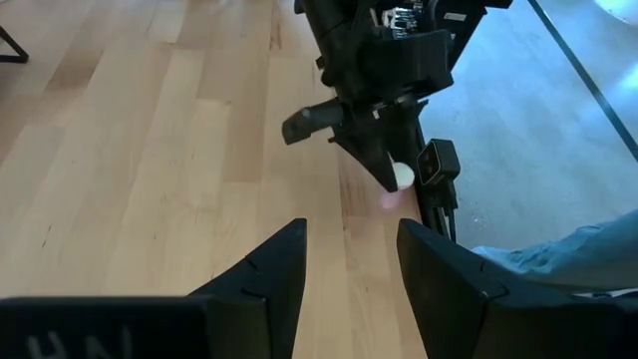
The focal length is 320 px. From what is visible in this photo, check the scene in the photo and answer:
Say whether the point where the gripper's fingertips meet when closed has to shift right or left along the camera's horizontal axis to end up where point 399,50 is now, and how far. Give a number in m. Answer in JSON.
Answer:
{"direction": "right", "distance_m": 0.050}

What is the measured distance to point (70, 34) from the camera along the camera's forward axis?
46.9 cm

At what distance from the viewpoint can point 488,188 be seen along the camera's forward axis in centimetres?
143.8

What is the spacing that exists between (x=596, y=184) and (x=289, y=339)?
1.968 m

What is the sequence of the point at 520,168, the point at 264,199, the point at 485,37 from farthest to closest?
the point at 485,37
the point at 520,168
the point at 264,199

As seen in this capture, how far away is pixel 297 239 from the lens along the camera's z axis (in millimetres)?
88

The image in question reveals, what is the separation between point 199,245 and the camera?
0.333 m

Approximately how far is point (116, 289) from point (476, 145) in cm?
160.4

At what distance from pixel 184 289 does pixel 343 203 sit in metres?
0.189

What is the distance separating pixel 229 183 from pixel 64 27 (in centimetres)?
37.4

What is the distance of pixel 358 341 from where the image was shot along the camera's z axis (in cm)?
30.5

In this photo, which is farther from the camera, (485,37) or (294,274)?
(485,37)

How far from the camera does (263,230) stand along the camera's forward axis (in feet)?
1.149

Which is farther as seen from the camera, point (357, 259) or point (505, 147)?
point (505, 147)

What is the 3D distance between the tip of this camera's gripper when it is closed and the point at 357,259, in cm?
24.7

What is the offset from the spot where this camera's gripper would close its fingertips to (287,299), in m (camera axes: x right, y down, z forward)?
(-0.018, 0.009, -0.032)

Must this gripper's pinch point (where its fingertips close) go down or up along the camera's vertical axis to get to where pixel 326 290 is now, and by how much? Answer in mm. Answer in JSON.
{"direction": "down", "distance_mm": 90}

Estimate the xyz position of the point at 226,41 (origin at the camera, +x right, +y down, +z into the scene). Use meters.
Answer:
(-0.150, -0.222, 0.505)

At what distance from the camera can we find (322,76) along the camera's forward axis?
0.303 meters

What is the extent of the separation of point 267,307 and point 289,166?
341 millimetres

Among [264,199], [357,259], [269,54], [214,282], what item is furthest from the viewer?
[269,54]

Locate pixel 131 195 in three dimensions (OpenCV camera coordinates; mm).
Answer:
(-210, 15, 352)

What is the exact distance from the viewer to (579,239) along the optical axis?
87.9cm

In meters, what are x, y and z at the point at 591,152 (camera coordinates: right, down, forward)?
(1.394, -0.158, 1.649)

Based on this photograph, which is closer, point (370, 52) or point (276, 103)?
point (370, 52)

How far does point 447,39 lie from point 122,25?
0.490 metres

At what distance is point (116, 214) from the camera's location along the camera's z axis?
338 mm
